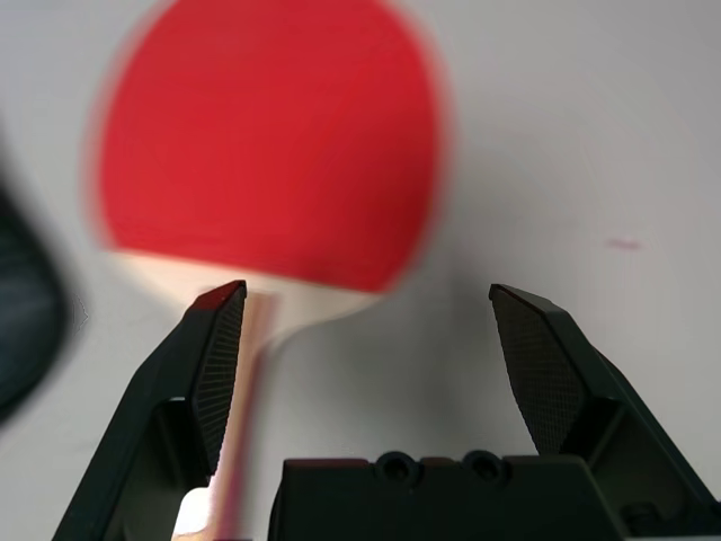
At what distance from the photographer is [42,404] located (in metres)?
0.204

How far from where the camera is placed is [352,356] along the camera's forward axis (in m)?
0.218

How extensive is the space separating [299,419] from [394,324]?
65mm

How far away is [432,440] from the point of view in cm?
21.3

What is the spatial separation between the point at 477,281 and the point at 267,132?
0.425ft

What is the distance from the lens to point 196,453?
8.7 cm

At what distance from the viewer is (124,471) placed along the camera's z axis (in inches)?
2.59

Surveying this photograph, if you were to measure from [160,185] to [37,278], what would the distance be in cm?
7.3

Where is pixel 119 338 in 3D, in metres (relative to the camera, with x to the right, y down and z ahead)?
(-0.112, 0.033, 0.210)

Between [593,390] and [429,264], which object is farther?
[429,264]

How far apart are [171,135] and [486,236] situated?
0.549ft

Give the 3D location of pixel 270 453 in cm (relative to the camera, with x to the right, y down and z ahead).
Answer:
(-4.0, 8.7, 21.0)

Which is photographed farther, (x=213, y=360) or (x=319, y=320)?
(x=319, y=320)

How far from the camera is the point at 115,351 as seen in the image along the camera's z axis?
20.9 cm

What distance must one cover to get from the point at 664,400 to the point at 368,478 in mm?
227

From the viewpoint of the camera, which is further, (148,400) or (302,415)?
(302,415)

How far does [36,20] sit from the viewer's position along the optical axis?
223 mm

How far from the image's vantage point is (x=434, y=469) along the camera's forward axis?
63 millimetres

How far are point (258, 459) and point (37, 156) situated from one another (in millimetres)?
184

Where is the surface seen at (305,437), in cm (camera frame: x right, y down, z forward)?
(-2.3, 8.0, 21.2)

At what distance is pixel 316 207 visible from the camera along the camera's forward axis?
0.221 metres
